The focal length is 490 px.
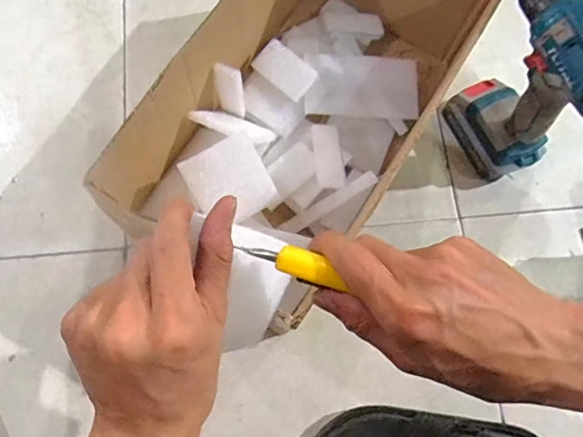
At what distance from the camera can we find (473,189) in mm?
611

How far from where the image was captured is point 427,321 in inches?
9.36

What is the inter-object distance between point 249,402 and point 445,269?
0.357 meters

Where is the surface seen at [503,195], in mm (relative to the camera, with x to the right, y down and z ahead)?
(253, -28, 616)

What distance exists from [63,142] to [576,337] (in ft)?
1.906

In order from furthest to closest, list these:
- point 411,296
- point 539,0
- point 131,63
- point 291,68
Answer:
point 131,63 → point 291,68 → point 539,0 → point 411,296

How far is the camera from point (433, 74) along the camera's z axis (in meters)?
0.639

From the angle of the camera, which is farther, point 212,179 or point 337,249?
point 212,179

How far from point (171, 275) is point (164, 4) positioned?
0.568m

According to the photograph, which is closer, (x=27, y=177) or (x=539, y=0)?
(x=539, y=0)

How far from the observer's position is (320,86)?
0.586 meters

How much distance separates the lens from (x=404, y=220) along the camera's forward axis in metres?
0.610

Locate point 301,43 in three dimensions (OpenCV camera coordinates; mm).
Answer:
(12, -217, 615)

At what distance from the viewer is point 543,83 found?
1.601 feet

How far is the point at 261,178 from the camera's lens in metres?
0.519

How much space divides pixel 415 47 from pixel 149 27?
13.81 inches

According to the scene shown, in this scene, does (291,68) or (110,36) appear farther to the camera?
(110,36)

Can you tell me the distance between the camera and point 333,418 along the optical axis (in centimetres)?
52.8

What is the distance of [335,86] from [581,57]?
25.0cm

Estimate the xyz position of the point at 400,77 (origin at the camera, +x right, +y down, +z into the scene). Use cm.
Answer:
(12.8, -16.8, 59.9)

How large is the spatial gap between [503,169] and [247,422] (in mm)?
407

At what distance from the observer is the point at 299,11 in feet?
2.155

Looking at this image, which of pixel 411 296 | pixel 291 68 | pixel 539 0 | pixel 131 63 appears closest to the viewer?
pixel 411 296
